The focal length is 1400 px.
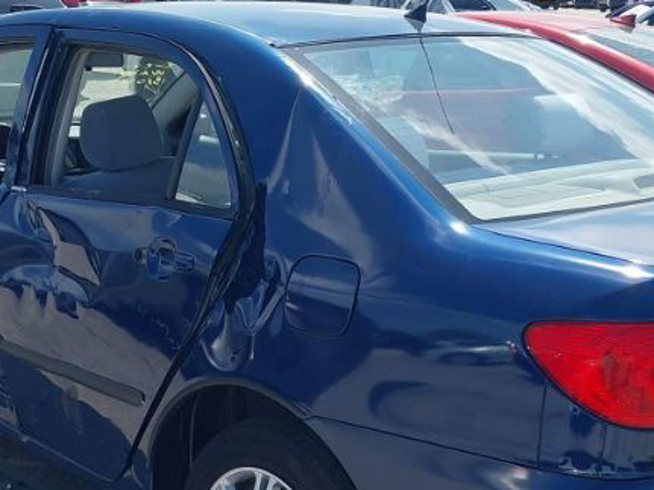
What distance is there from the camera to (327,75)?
3613 mm

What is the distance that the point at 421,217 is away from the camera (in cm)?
315

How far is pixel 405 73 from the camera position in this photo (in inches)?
151

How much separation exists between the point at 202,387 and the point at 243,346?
214 mm

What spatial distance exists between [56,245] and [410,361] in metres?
1.38

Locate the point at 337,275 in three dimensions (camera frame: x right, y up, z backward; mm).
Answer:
(24, -70, -3209)

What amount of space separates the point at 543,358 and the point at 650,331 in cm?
22

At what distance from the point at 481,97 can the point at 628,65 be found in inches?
206

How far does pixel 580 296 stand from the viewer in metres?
2.86

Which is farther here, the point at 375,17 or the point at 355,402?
the point at 375,17

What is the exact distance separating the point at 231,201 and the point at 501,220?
27.9 inches

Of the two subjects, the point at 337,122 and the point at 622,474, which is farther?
the point at 337,122

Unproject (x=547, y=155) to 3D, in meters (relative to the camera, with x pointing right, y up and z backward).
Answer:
(0.58, 0.23, -3.76)

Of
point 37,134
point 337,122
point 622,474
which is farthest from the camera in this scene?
point 37,134

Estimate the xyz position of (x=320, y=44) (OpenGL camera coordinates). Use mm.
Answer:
(-18, 538, -3820)

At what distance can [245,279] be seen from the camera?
3.41 meters

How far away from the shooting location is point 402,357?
304 cm

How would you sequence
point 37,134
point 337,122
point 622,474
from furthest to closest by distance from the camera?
point 37,134, point 337,122, point 622,474

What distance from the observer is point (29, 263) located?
409 cm

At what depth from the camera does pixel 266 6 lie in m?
4.27

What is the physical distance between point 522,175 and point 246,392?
0.89 meters

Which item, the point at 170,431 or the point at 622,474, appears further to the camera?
the point at 170,431

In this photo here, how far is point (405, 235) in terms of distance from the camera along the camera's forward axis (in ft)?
10.3
